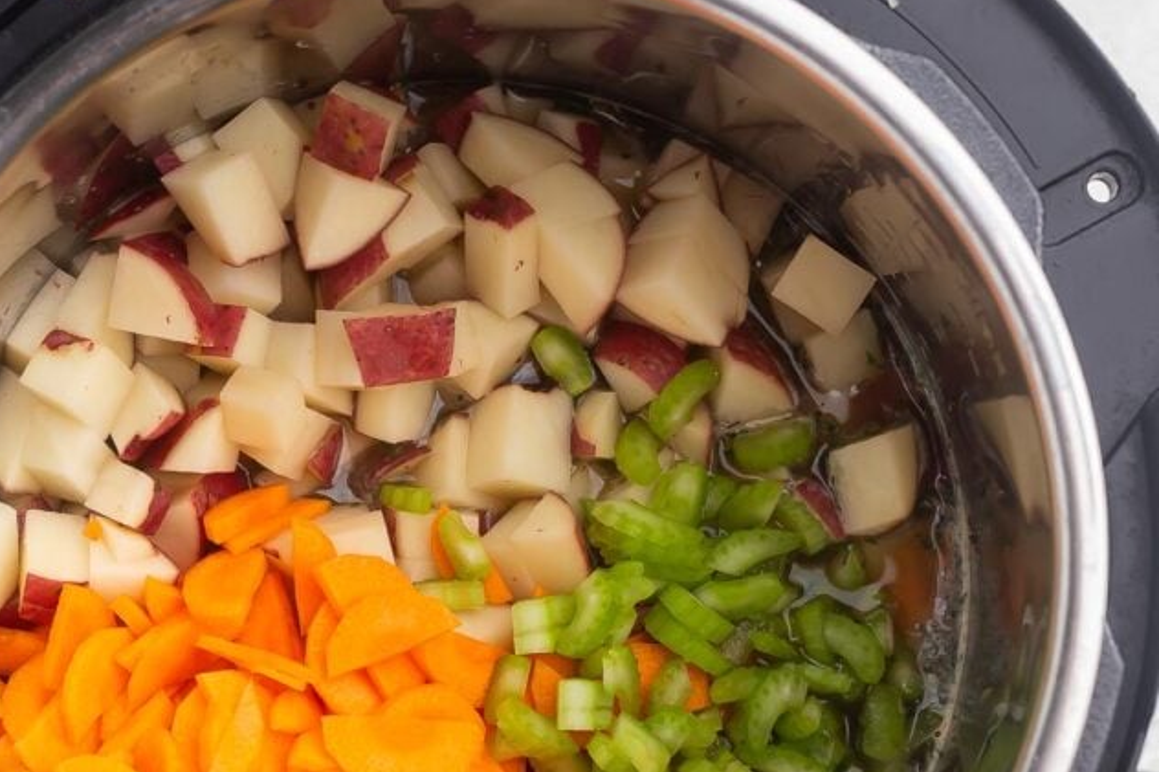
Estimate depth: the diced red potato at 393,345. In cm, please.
approx. 51.2 cm

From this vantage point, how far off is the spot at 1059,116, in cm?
approx. 47.2 cm

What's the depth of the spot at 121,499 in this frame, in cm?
approx. 51.7 cm

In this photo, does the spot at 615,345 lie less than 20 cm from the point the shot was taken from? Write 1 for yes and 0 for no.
0

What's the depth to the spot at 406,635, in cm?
approx. 50.5 cm

